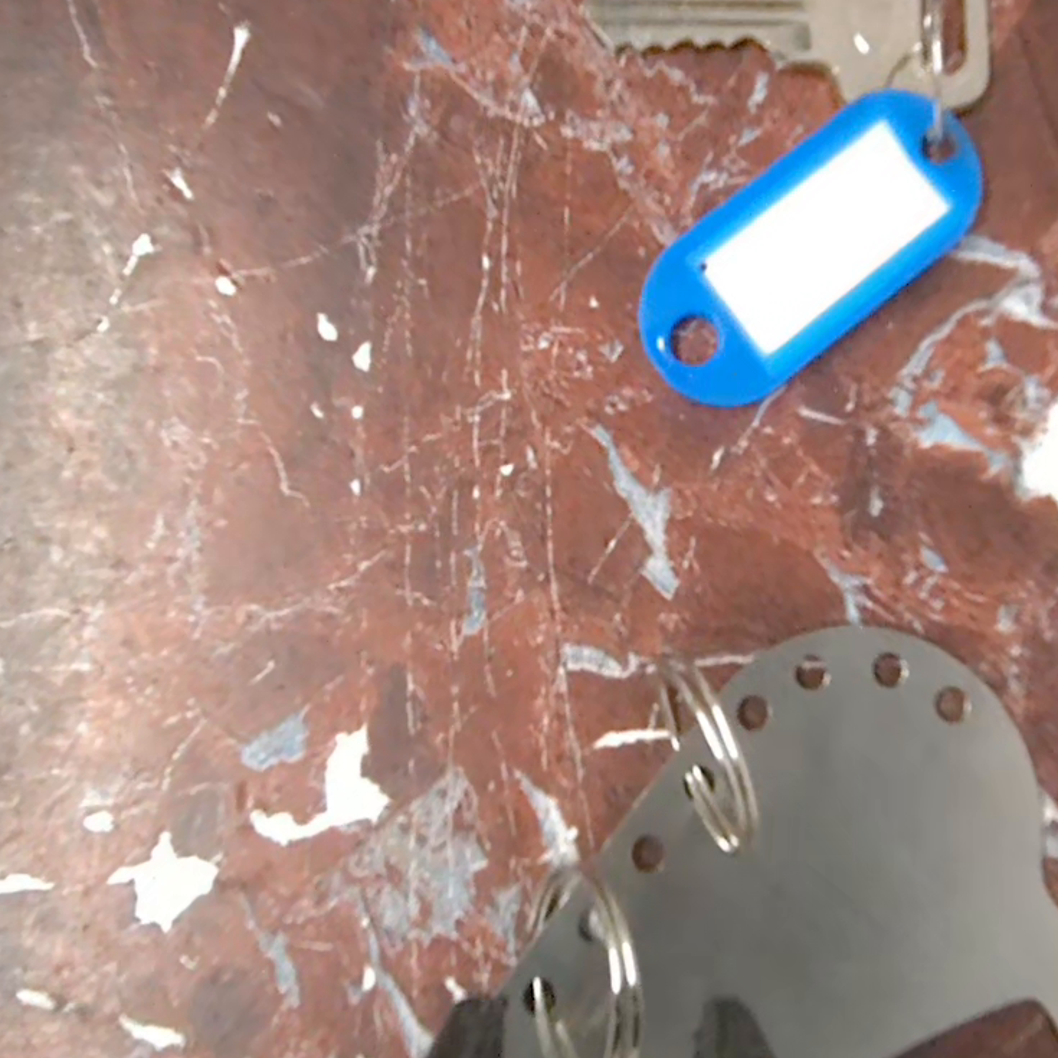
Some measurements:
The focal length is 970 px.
[INFO] the blue plastic tag at (857,209) physical width: 0.9 in
[INFO] measured depth of the silver key at (867,17): 5.1 in
[INFO] est. length of the blue plastic tag at (857,209): 1.9 in
